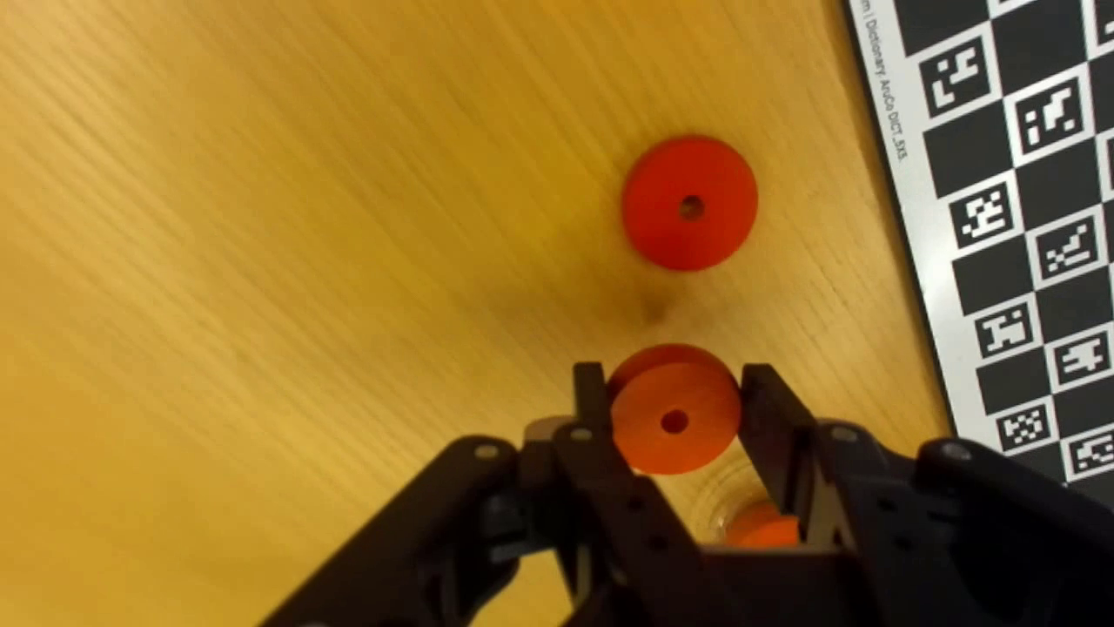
Sliding a ruler held flat across the picture from its bottom edge upward, which of the orange disc at (679, 406) or the reddish-orange disc at (690, 194) does the ruler reach first?
A. the reddish-orange disc B. the orange disc
-> B
Suppose you tipped the photo onto its side so its top edge faced right. Which of the reddish-orange disc at (690, 194) or the orange disc at (679, 406) would sit nearer the left edge?
A. the reddish-orange disc B. the orange disc
-> B
